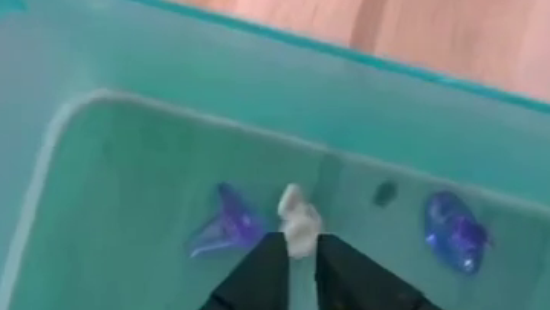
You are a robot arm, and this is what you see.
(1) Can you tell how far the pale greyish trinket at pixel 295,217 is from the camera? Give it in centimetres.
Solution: 14.2 centimetres
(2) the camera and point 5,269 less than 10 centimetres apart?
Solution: nope
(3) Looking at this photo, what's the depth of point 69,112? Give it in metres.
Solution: 0.143 metres
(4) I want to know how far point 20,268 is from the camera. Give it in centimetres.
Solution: 13.9 centimetres
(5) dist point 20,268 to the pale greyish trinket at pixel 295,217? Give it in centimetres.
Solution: 8.1 centimetres
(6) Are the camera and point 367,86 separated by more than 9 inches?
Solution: nope
